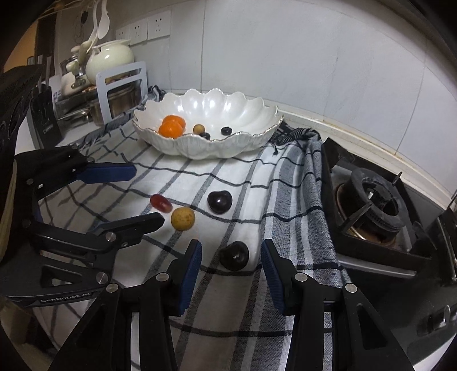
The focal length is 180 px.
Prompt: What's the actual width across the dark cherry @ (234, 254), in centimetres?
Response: about 2.8 centimetres

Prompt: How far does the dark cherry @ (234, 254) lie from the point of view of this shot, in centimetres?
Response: about 14.9 centimetres

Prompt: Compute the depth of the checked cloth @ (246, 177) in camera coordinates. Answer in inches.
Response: about 10.0 inches

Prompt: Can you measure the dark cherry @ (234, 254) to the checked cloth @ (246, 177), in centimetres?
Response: about 13.3 centimetres

